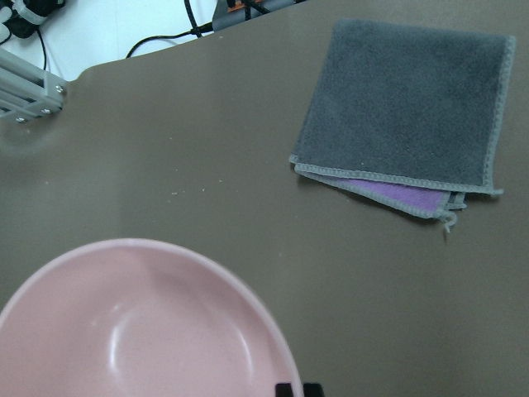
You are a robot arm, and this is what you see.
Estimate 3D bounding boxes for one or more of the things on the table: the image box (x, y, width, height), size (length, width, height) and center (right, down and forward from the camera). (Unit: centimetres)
1. gray cloth: [290, 20, 225, 174], [12.7, 11.4, 1.7], [9.5, -6.5, 26.6] cm

